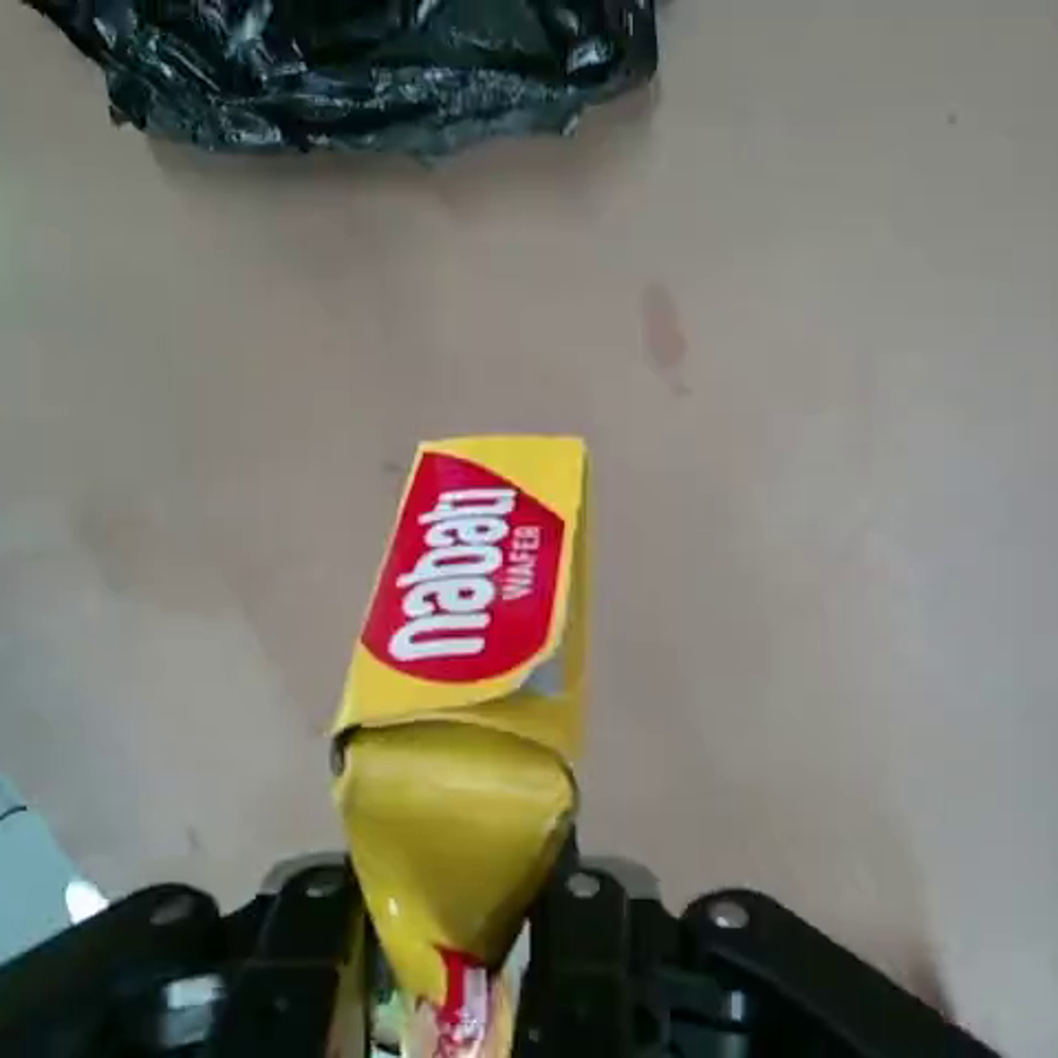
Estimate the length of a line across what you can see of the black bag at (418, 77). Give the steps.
True span ~ 29.6 cm
Edge pixels: (106, 77), (651, 77)
Apparent span = 651 - 106 = 545 px
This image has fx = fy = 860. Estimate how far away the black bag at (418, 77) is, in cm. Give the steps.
Depth = focal length * true span / apparent span = 860 * 29.6 / 545 = 46.7 cm
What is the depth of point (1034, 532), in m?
0.56
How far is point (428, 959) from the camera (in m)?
0.11
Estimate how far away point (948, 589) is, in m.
0.59
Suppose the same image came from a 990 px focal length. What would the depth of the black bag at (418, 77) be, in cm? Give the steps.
Depth = focal length * true span / apparent span = 990 * 29.6 / 545 = 53.8 cm
